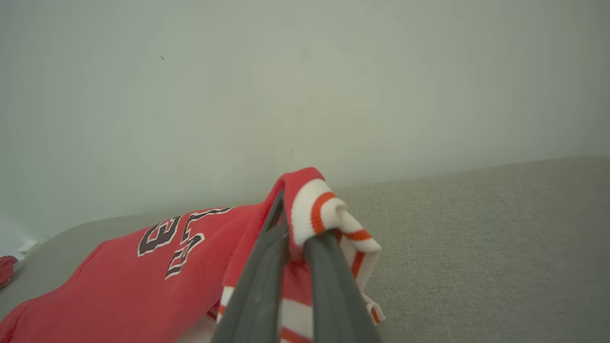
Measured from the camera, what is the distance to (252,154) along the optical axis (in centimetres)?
51.8

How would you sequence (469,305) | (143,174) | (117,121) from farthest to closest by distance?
(143,174)
(117,121)
(469,305)

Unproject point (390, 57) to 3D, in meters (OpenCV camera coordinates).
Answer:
(0.147, -0.191, 0.394)

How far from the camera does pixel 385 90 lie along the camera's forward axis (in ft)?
1.39

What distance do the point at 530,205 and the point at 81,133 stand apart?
33.00 inches

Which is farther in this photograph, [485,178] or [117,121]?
[117,121]

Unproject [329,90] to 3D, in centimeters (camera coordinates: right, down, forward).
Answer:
(4.8, -14.6, 43.2)

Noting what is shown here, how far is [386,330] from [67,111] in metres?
0.73

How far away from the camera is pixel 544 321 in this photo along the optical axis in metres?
0.16

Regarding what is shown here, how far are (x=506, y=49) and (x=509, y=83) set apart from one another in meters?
0.06

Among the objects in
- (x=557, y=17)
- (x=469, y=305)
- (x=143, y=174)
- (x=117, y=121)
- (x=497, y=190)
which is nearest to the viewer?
(x=469, y=305)

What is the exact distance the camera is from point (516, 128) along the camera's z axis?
0.44m

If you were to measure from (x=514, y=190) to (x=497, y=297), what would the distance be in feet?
0.54

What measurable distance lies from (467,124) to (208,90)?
1.644 ft

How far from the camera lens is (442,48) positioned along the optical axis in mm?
379

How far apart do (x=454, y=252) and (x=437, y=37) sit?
1.111ft

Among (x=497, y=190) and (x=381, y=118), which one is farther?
(x=381, y=118)

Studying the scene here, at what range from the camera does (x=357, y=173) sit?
0.52m

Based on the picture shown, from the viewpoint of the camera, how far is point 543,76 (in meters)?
0.38

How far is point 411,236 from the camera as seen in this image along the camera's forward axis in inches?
9.92

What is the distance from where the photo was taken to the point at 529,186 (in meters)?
0.28

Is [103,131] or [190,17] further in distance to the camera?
[103,131]

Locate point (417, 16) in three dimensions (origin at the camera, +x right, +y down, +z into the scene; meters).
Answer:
(0.178, -0.241, 0.360)
